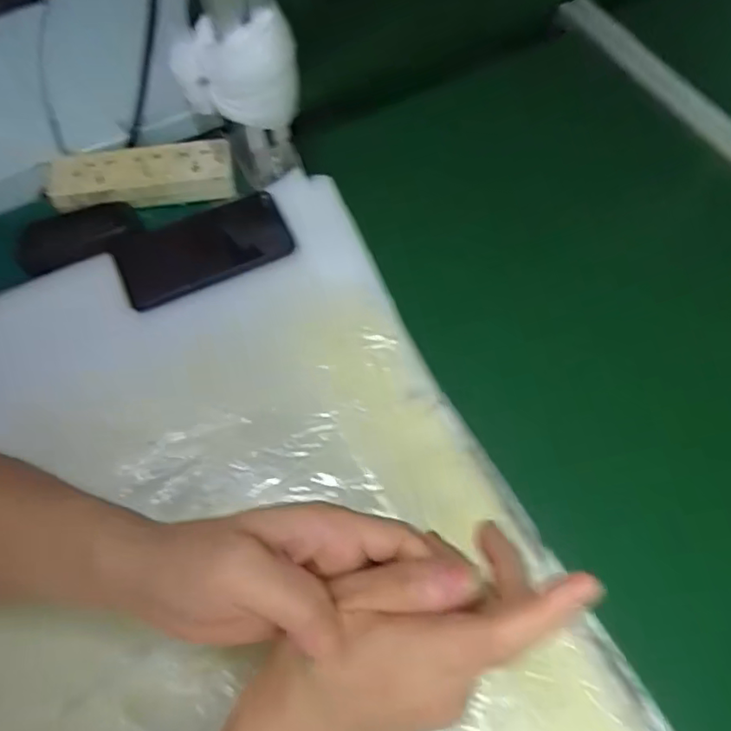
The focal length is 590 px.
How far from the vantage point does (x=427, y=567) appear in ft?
0.80

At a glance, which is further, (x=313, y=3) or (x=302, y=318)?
(x=313, y=3)

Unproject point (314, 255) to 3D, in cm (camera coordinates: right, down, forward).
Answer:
(-4.6, -10.0, 53.4)

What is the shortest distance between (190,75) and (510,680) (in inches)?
20.03

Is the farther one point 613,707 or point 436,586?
point 613,707

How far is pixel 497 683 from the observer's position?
38.2 centimetres

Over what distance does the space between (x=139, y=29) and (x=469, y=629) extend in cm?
82.1

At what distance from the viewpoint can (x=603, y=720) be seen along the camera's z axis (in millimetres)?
373

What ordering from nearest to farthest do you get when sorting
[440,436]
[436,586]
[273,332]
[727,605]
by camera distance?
[436,586] → [440,436] → [273,332] → [727,605]

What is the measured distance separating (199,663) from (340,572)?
211mm

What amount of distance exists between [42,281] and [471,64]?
1.720ft

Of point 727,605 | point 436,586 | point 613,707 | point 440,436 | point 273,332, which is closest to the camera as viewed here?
point 436,586

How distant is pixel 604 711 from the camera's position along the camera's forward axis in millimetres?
376

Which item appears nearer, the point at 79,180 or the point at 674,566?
the point at 79,180

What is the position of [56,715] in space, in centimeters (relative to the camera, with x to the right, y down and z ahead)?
(-20.5, 23.2, 38.8)

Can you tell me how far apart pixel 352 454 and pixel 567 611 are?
26.1 cm

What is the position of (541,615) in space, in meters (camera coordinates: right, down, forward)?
(0.064, 0.091, 0.213)

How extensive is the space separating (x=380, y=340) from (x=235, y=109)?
9.08 inches

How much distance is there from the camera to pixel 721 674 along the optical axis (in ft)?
2.15

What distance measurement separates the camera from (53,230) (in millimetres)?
550

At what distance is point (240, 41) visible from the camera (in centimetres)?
45.9

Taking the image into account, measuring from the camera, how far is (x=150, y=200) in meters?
0.57

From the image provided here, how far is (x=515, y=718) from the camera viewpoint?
0.37 meters
